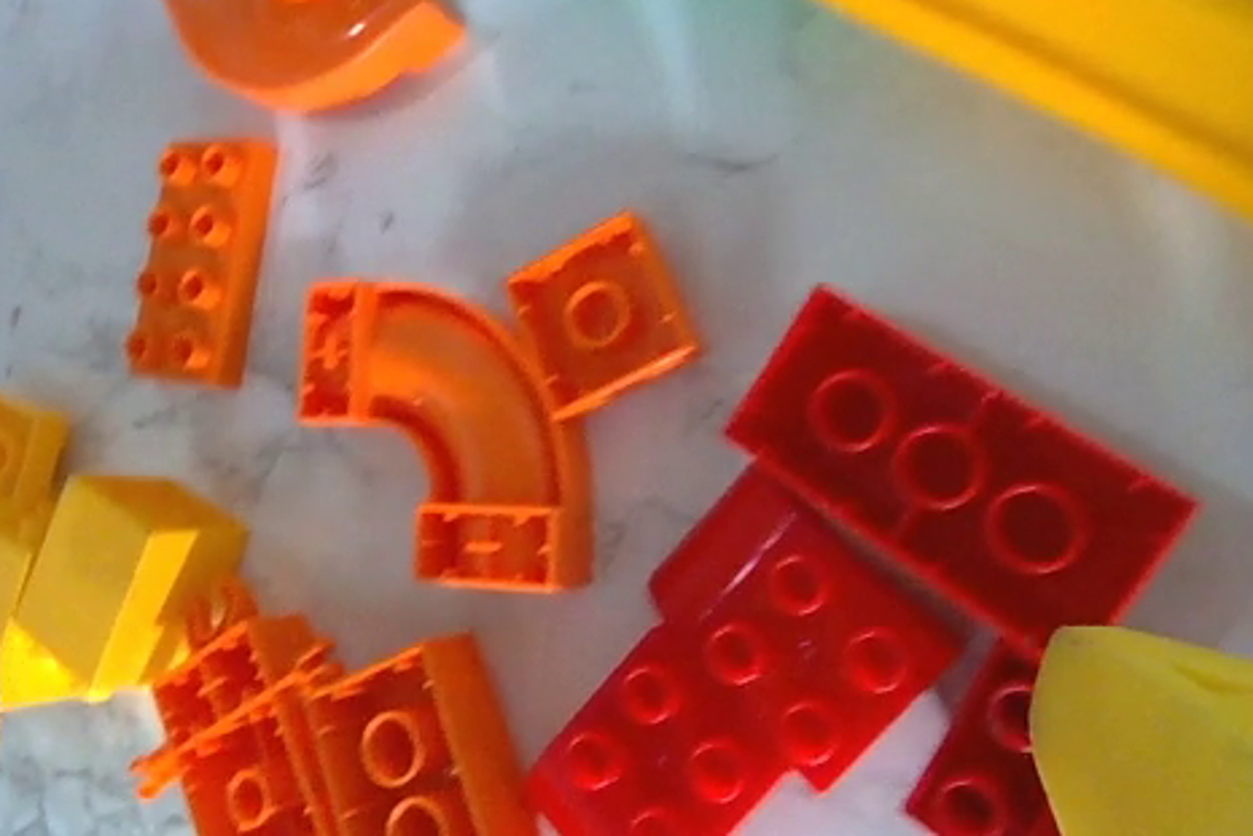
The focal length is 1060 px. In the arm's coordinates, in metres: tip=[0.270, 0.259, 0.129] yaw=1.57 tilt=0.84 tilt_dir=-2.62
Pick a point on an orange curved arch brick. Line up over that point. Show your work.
Orange curved arch brick: at (297, 38)
Spot straight below the gripper: (792, 627)
Error right in the picture ≈ -0.114 m
Error up in the picture ≈ 0.135 m
Picture right, in the arm's axes = (cos(yaw), sin(yaw)) = (cos(1.57), sin(1.57)) = (0.001, 1.000)
Picture up, in the arm's axes = (-sin(yaw), cos(yaw)) = (-1.000, 0.001)
Move = error right × picture right + error up × picture up = -0.114 × (0.001, 1.000) + 0.135 × (-1.000, 0.001) = (-0.135, -0.114) m
Target = tip + move = (0.270, 0.259) + (-0.135, -0.114) = (0.135, 0.145) m
Length of the move = √((-0.135)² + (-0.114)²) = 0.177 m
Lined up to begin with (within 0.02 m)? 0.177 ≥ 0.02, so no
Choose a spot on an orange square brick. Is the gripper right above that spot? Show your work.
Orange square brick: at (600, 313)
Spot straight below the gripper: (792, 627)
Error right in the picture ≈ -0.037 m
Error up in the picture ≈ 0.058 m
Picture right, in the arm's axes = (cos(yaw), sin(yaw)) = (cos(1.57), sin(1.57)) = (0.001, 1.000)
Picture up, in the arm's axes = (-sin(yaw), cos(yaw)) = (-1.000, 0.001)
Move = error right × picture right + error up × picture up = -0.037 × (0.001, 1.000) + 0.058 × (-1.000, 0.001) = (-0.058, -0.037) m
Target = tip + move = (0.270, 0.259) + (-0.058, -0.037) = (0.212, 0.222) m
Length of the move = √((-0.058)² + (-0.037)²) = 0.069 m
Lined up (within 0.02 m)? 0.069 ≥ 0.02, so no
